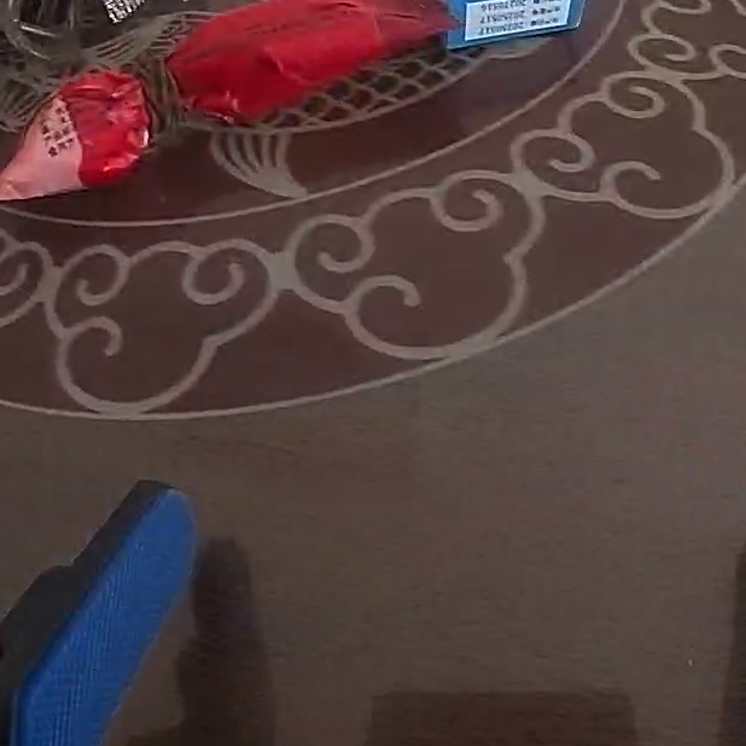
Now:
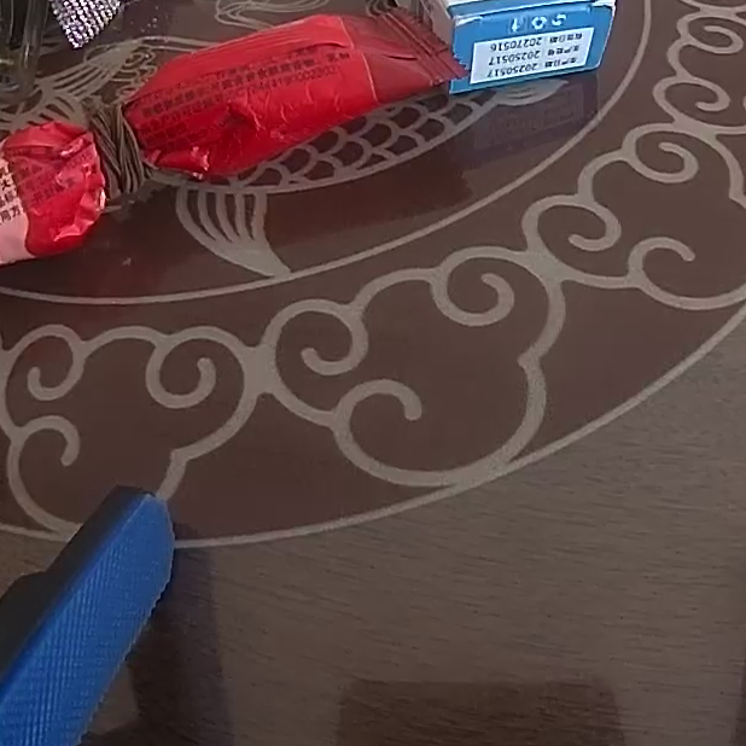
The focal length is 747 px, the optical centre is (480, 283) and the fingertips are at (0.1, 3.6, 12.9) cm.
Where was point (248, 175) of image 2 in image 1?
[272, 118]
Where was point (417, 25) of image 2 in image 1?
out of view
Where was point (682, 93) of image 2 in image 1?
[653, 47]
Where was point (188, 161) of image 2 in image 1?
[221, 104]
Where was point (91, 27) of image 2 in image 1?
[129, 4]
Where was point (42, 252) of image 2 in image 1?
[92, 182]
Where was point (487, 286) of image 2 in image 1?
[477, 201]
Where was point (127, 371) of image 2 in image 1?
[166, 277]
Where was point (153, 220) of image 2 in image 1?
[188, 158]
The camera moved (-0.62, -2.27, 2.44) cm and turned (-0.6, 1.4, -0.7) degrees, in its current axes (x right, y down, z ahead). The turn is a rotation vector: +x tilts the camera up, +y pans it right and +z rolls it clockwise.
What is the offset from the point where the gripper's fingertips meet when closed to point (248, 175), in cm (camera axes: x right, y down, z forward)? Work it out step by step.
Same point in image 1: (272, 118)
Lens distortion: small
Without the rotation = (272, 118) rotated by (0.6, -1.4, 0.7) degrees = (254, 106)
Shift in y = 106 - 175 = -69 px
Pixels from centre = 106 - 283 = -177 px
Depth = (focal length * move down - pixels from centre * move ahead) / shift = (747 * (-2.27) - (-177) * 2.44) / (-69) = (-1695.69 - (-431.88)) / (-69) = -1263.81 / (-69) = 18.3 cm
Right of the camera: about -6.0 cm
Down from the camera: about -2.8 cm
From the fingertips = (right, down, depth) - fingertips = (-6.0, -2.8, 18.3) - (0.1, 3.6, 12.9) = (-6.1, -6.4, 5.4) cm
If I closed now, would that point be between the fingertips? no
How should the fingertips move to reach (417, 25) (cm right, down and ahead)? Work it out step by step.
Same point in image 1: out of view, so can't triangulate
Estimated depth: about 18.2 cm
Right of the camera: about -1.6 cm
Down from the camera: about -6.6 cm
From the fingertips = (right, down, depth) - fingertips = (-1.6, -6.6, 18.2) - (0.1, 3.6, 12.9) = (-1.7, -10.2, 5.3) cm
If I closed now, would that point be between the fingertips? no
